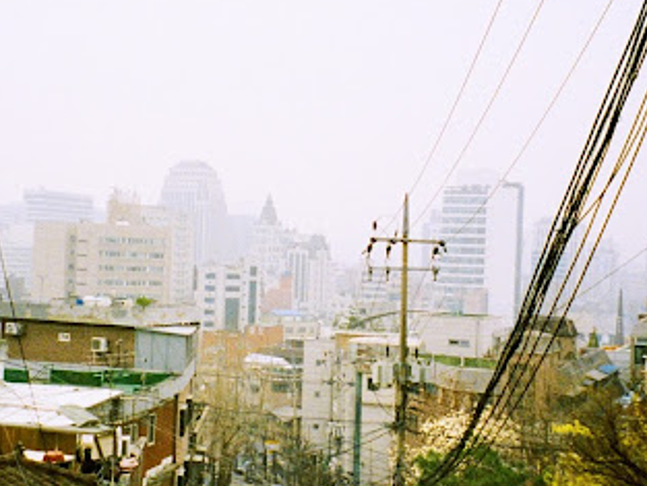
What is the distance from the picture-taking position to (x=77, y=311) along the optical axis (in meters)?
51.4

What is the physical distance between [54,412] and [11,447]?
4.47 feet

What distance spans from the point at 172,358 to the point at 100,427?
14.0 metres

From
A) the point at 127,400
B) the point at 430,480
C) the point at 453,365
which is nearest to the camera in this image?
the point at 430,480

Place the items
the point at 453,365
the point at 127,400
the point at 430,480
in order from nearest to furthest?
the point at 430,480 → the point at 127,400 → the point at 453,365

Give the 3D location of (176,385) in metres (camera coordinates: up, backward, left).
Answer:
(-5.55, -33.37, 5.73)

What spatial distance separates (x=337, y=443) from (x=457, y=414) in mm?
33418

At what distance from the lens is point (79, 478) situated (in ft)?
57.1

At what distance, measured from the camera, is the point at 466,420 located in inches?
1572

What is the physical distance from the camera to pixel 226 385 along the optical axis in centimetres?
7898

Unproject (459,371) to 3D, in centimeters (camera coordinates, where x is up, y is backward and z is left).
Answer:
(-764, -5192, -806)

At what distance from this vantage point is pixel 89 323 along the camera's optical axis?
38.9 m

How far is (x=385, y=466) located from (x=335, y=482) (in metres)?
9.34

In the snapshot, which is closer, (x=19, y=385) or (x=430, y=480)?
(x=430, y=480)

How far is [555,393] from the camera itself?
4666cm

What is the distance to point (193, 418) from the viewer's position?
40620 millimetres

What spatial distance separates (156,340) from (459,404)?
19.7 meters

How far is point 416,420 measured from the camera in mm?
53805

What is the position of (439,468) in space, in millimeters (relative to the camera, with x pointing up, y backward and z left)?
(-5136, -19808, -2617)

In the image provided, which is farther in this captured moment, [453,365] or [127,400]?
[453,365]

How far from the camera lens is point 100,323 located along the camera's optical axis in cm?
3881

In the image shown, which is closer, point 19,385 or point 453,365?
point 19,385

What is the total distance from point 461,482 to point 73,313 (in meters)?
35.9
